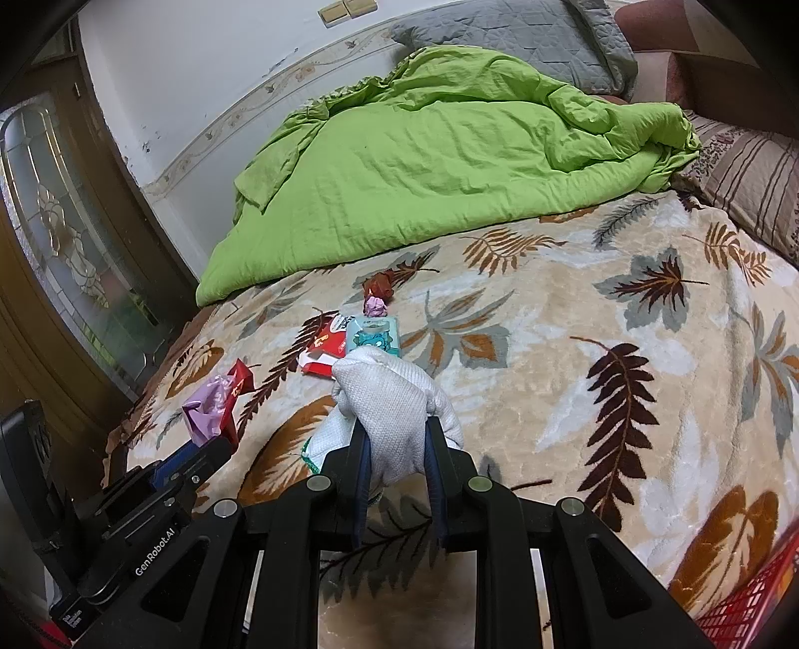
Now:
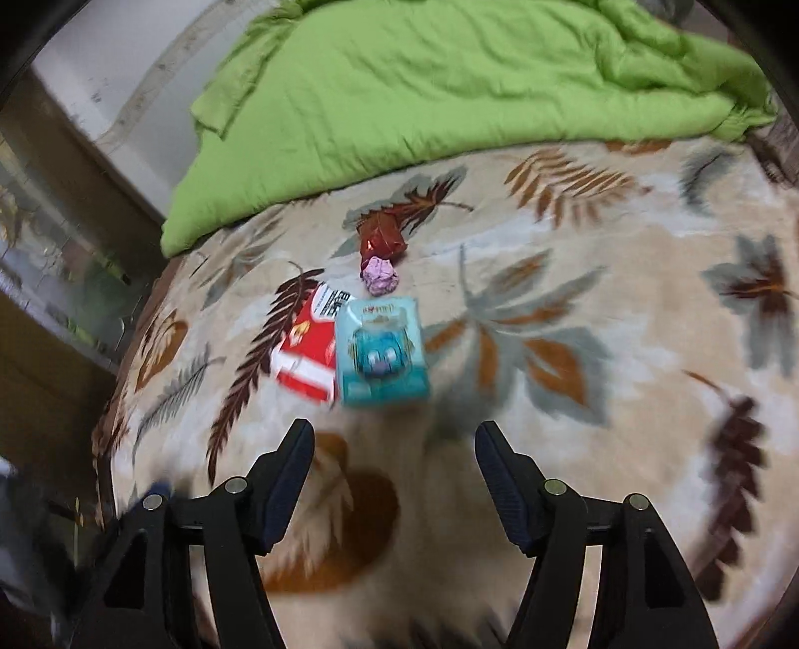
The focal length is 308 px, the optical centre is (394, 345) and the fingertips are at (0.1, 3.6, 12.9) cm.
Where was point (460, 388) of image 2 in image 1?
[419, 362]
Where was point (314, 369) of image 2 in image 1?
[330, 358]
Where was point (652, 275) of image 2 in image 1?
[545, 288]
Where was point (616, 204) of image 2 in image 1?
[529, 254]
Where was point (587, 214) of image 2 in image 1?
[511, 264]
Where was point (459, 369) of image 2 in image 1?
[419, 353]
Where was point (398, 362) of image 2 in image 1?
[382, 347]
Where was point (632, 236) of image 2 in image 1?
[535, 269]
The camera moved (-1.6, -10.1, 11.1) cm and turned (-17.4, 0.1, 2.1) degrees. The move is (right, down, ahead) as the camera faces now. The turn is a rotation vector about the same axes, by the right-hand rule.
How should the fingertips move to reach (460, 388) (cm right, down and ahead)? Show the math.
Match in image 1: (419, 362)
Lens distortion: small
With the camera's turn undone = (419, 362) rotated by (17.4, -0.1, -2.1) degrees = (418, 266)
Shift in y = 266 − 388 = -122 px
Pixels from centre = 266 − 345 = -79 px
Depth = (focal length × move down − pixels from centre × move ahead) / shift = (308 × (-10.1) − (-79) × 11.1) / (-122) = (-3110.8 − (-876.9)) / (-122) = -2233.9 / (-122) = 18.3 cm
Right of the camera = (x − centre x) × depth / focal length = (460 − 394) × 18.3 / 308 = 3.9 cm
Down from the camera = (y − centre y) × depth / focal length = (388 − 345) × 18.3 / 308 = 2.6 cm
Offset = (right, down, depth) − fingertips = (3.9, 2.6, 18.3) − (0.1, 3.6, 12.9) = (3.8, -1.0, 5.4) cm
Would the fingertips close on that exact spot? no
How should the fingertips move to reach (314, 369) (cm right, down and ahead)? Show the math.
Match in image 1: (330, 358)
Lens distortion: small
With the camera's turn undone = (330, 358) rotated by (17.4, -0.1, -2.1) degrees = (326, 265)
Shift in y = 265 − 369 = -104 px
Pixels from centre = 265 − 345 = -80 px
Depth = (focal length × move down − pixels from centre × move ahead) / shift = (308 × (-10.1) − (-80) × 11.1) / (-104) = (-3110.8 − (-888)) / (-104) = -2222.8 / (-104) = 21.4 cm
Right of the camera ≈ -5.7 cm
Down from the camera ≈ 1.7 cm
Offset = (right, down, depth) − fingertips = (-5.7, 1.7, 21.4) − (0.1, 3.6, 12.9) = (-5.8, -1.9, 8.5) cm
Would the fingertips close on that exact spot? no
